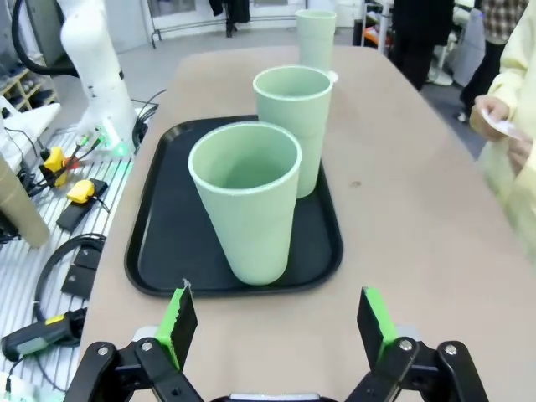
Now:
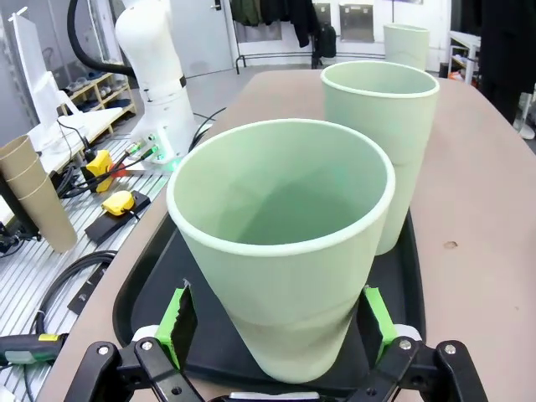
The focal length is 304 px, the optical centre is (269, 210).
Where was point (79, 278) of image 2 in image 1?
[62, 264]
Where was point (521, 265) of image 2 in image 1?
[412, 194]
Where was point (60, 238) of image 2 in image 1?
[36, 234]
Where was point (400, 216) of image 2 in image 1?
[315, 167]
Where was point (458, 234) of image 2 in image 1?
[360, 175]
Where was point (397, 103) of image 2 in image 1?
[303, 102]
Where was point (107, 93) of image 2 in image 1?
[30, 87]
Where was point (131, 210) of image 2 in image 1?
[94, 196]
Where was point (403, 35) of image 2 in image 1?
[312, 23]
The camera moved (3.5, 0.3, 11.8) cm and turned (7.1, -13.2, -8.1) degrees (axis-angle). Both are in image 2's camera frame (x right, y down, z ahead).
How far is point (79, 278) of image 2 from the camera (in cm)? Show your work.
Same point in image 1: (62, 264)
Lens distortion: too large to triangulate
Estimated depth ≈ 48.0 cm
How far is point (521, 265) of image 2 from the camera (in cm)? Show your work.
Same point in image 1: (412, 194)
Lens distortion: too large to triangulate
Estimated depth ≈ 23.2 cm
